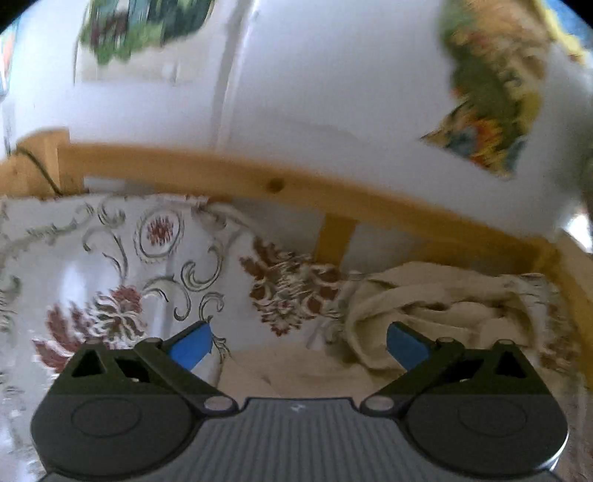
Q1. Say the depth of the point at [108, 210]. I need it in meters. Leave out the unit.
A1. 0.285

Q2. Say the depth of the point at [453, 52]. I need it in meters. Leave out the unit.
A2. 0.277

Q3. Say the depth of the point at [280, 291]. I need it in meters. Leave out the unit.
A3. 0.380

